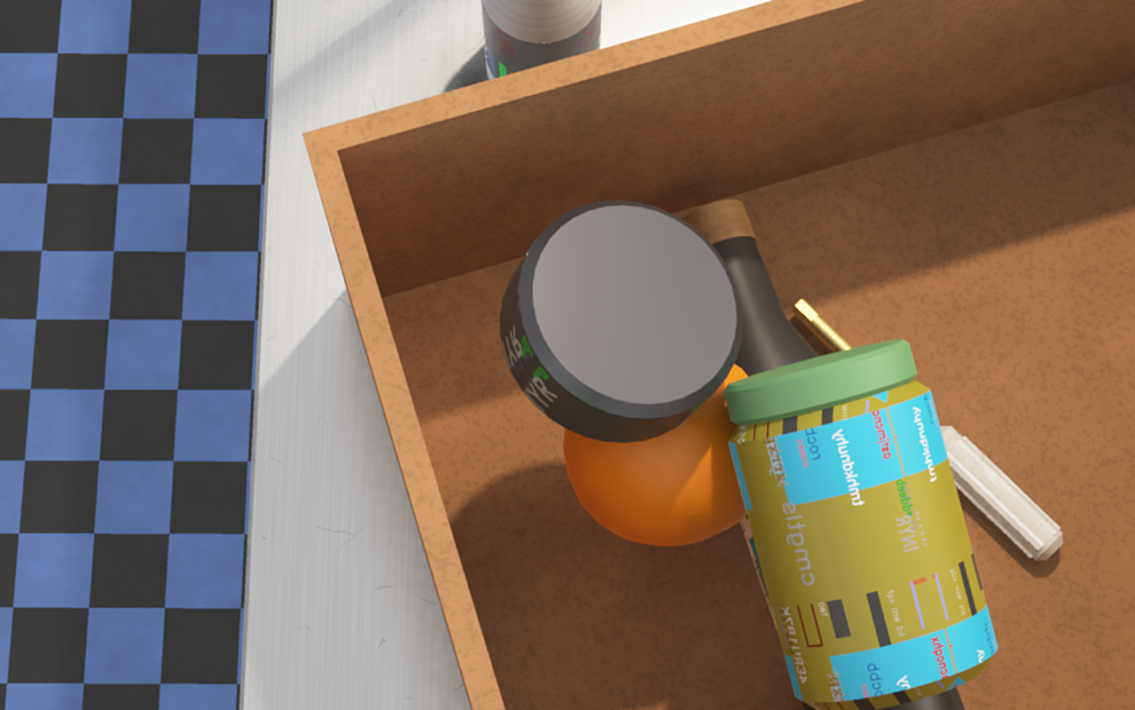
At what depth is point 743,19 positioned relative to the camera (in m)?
0.811

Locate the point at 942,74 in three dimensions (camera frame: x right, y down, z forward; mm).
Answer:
(155, -116, 909)

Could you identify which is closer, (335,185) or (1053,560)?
(335,185)

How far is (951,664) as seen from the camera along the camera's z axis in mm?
770

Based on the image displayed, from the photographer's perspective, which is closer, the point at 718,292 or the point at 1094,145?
the point at 718,292

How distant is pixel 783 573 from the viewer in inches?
30.85

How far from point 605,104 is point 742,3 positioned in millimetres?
194

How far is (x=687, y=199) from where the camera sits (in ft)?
3.137

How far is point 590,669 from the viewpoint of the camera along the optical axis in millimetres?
907

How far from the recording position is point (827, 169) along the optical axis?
0.974 meters

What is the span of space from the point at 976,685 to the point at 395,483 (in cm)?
25.6

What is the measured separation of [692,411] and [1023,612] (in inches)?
8.13

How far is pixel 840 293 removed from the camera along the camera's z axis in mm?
956

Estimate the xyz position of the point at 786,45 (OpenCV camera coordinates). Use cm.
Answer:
(8.3, -11.7, 83.1)

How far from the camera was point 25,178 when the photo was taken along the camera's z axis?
1769 mm

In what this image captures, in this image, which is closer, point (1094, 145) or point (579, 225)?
point (579, 225)

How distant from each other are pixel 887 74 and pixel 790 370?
16.3 centimetres

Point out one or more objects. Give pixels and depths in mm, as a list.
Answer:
- can (621, 321): 785 mm
